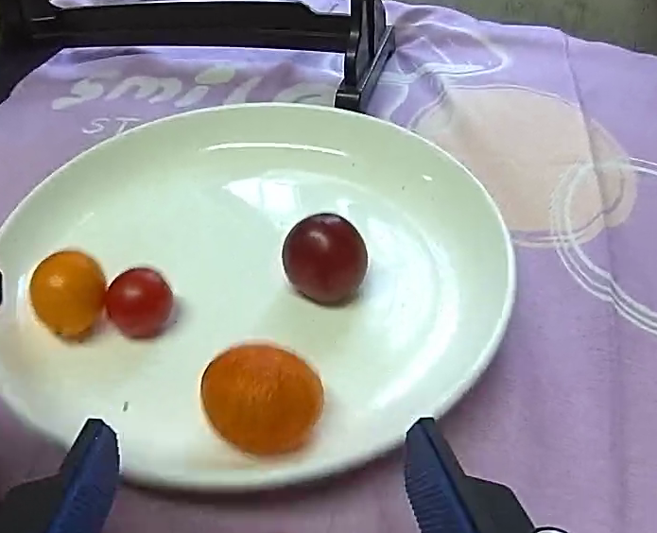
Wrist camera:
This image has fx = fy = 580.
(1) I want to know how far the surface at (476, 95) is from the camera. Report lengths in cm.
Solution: The estimated depth of the surface at (476, 95) from the camera is 40.8cm.
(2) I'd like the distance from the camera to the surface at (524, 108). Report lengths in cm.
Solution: The camera is separated from the surface at (524, 108) by 39.3cm.
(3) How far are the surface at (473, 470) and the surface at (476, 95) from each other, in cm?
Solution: The segment joining the surface at (473, 470) and the surface at (476, 95) has a length of 28.6cm.
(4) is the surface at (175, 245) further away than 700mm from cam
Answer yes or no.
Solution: No
